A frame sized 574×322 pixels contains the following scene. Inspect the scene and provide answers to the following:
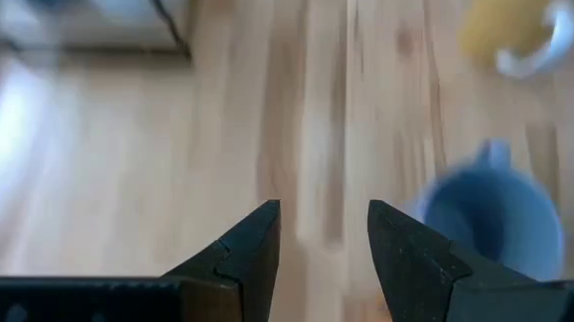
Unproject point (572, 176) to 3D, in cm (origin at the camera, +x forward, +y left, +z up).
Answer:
(29.8, -27.6, -1.5)

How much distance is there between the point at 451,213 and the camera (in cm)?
27.8

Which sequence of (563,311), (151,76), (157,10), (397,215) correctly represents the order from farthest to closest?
1. (151,76)
2. (157,10)
3. (397,215)
4. (563,311)

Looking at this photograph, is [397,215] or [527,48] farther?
[527,48]

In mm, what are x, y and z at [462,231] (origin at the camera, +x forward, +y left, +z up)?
(277, -155, -62)

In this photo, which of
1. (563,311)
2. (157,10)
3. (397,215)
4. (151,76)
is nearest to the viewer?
(563,311)

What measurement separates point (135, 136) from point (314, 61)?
8.08 inches

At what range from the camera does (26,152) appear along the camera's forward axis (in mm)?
339

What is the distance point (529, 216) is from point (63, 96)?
0.448 meters

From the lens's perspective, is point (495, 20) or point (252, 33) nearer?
point (495, 20)

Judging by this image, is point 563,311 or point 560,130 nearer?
point 563,311

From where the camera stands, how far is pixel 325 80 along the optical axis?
0.345 meters

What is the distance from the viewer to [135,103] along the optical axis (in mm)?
349

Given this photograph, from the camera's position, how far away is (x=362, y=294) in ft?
0.917

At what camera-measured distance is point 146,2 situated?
29.0cm

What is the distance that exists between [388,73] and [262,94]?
0.138 meters

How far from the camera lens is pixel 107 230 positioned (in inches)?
12.20

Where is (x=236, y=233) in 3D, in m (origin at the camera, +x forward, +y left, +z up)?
(0.079, 0.012, -0.018)

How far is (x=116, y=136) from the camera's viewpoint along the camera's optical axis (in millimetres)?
339

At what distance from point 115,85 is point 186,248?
19.7 cm

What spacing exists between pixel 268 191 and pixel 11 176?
0.261 metres

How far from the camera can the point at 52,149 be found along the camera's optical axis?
13.32 inches

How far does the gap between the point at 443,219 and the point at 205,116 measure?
25.2 cm
